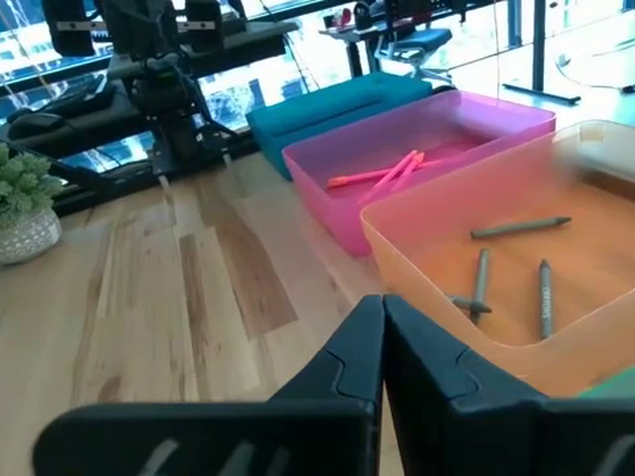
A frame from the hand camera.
Which is closer to the camera if you compare the spot at pixel (212, 283) and the spot at pixel (91, 226)?
The spot at pixel (212, 283) is nearer the lens.
When you look at this photo, can you tell me which of the two, the spot at pixel (617, 370) or the spot at pixel (204, 158), is positioned farther away from the camera that took it?
It would be the spot at pixel (204, 158).
Which lies at a shorter distance from the camera: the spot at pixel (259, 29) or the spot at pixel (465, 185)?
The spot at pixel (465, 185) is closer.
What's the distance from my viewpoint to the spot at pixel (226, 169)? (in centimeters) No need to be exact.
That's 71 centimeters.
Estimate the true distance between the spot at pixel (226, 169) and the spot at pixel (617, 370). (in centimeters) No need to be exact.
I'd say 60 centimeters.
distance the spot at pixel (91, 226) and the spot at pixel (465, 185)
(in centimeters) No need to be exact.
Approximately 52 centimeters.
What's the spatial distance between the spot at pixel (204, 158) and the spot at pixel (259, 29)? (in centimeters) No need to be exact.
My estimate is 54 centimeters.
